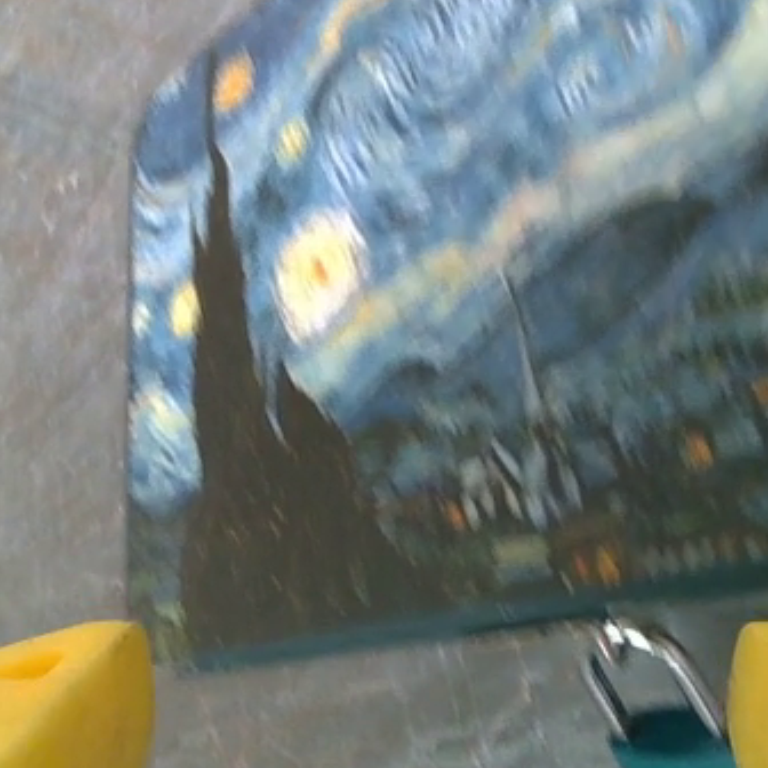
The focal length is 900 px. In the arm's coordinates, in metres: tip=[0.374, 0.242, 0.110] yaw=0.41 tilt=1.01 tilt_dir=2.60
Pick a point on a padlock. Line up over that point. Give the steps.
Padlock: at (675, 757)
Where the gripper would land: (554, 658)
Gap right in the image ≈ -0.010 m (measured parallel to the ground, though from here the point appears right of the landing spot)
Gap up in the image ≈ -0.018 m
Image right, in the arm's axes = (cos(yaw), sin(yaw)) = (cos(0.41), sin(0.41)) = (0.917, 0.399)
Image up, in the arm's axes = (-sin(yaw), cos(yaw)) = (-0.399, 0.917)
Move = gap right × image right + gap up × image up = -0.010 × (0.917, 0.399) + (-0.018) × (-0.399, 0.917) = (-0.002, -0.020) m
Target = tip + move = (0.374, 0.242) + (-0.002, -0.020) = (0.372, 0.222) m
Distance to move = √((-0.002)² + (-0.020)²) = 0.02010 m
Lined up before moving (within 0.02 m)? 0.02010 ≥ 0.02, so no
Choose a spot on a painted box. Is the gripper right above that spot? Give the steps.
Painted box: at (661, 220)
Where the gripper would land: (554, 658)
Gap right in the image ≈ 0.020 m
Gap up in the image ≈ 0.050 m
Image right, in the arm's axes = (cos(yaw), sin(yaw)) = (cos(0.41), sin(0.41)) = (0.917, 0.399)
Image up, in the arm's axes = (-sin(yaw), cos(yaw)) = (-0.399, 0.917)
Move = gap right × image right + gap up × image up = 0.020 × (0.917, 0.399) + 0.050 × (-0.399, 0.917) = (-0.002, 0.054) m
Target = tip + move = (0.374, 0.242) + (-0.002, 0.054) = (0.372, 0.296) m
Distance to move = √((-0.002)² + 0.054²) = 0.054 m
Lined up (within 0.02 m)? 0.054 ≥ 0.02, so no
